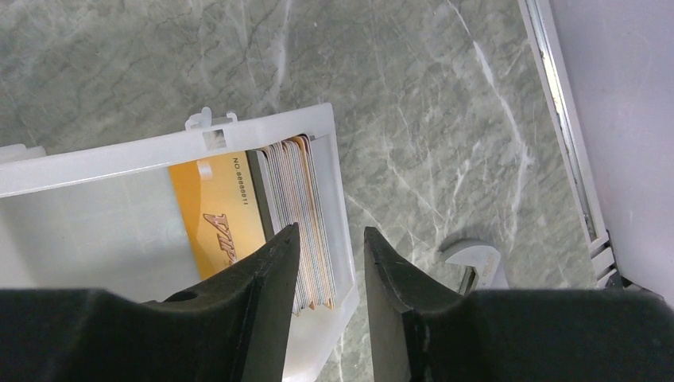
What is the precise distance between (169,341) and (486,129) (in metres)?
0.24

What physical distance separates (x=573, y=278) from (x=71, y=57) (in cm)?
39.5

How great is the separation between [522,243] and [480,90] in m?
0.13

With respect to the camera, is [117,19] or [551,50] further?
[551,50]

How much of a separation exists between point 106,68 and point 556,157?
0.30m

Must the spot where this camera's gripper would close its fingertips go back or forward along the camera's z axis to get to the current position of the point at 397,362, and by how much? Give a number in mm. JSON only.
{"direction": "back", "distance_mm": 90}

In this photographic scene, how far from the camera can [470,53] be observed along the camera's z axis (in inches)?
8.86

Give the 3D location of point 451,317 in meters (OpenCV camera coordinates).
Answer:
(0.012, 0.014, 0.037)

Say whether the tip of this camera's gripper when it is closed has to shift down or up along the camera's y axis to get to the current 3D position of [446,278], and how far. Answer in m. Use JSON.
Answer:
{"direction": "down", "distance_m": 0.049}

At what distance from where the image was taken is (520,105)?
9.69 inches

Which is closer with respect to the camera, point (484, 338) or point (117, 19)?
point (484, 338)

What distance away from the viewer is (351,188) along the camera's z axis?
0.22 m

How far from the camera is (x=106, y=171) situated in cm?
11.5

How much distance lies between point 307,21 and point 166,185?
0.12 metres

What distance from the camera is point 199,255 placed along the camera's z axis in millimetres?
199

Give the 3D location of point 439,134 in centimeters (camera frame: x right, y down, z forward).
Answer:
(6.5, -3.7, 23.3)

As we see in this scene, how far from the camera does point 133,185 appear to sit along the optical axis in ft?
0.62

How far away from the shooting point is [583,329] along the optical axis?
0.03 metres

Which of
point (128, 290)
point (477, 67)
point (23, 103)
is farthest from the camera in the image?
point (477, 67)

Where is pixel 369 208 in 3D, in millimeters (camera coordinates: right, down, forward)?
(18, 12, 232)

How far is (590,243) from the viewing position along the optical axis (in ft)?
1.07

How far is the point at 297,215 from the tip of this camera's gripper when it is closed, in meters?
0.02

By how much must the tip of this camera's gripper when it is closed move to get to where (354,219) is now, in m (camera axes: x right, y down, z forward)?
(0.014, 0.001, 0.081)

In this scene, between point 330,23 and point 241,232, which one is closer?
point 241,232

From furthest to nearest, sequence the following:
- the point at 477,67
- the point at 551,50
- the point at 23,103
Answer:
the point at 551,50, the point at 477,67, the point at 23,103

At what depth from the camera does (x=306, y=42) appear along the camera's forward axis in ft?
0.64

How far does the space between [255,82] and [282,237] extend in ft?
0.35
